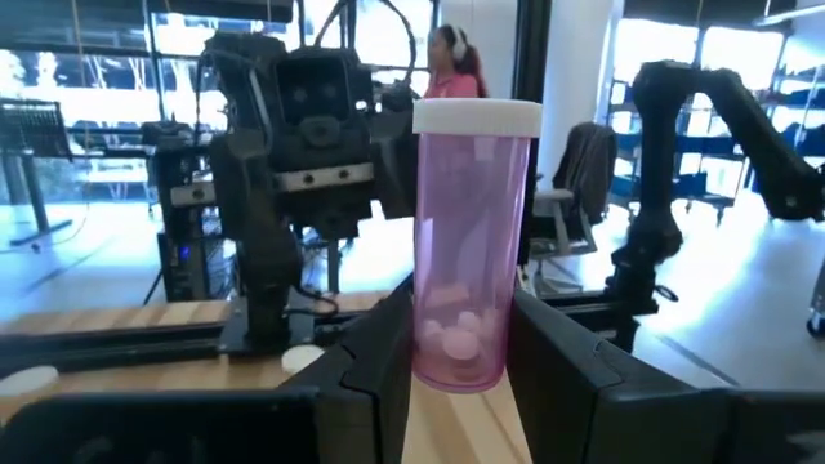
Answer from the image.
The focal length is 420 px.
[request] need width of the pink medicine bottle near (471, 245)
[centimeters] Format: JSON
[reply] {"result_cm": 2.4}
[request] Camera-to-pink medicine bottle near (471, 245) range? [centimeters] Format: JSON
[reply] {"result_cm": 9.2}
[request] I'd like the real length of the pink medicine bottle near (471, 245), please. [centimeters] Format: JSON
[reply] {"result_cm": 6.6}
